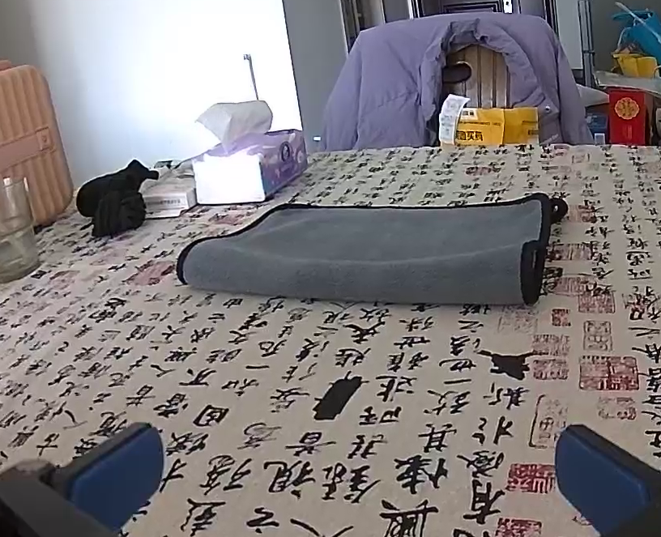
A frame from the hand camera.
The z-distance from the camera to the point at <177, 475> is 28.9 centimeters.
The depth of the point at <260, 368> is 37.5 centimeters.
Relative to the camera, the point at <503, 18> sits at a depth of 111.0 centimeters.
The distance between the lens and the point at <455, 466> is 26.5 centimeters.
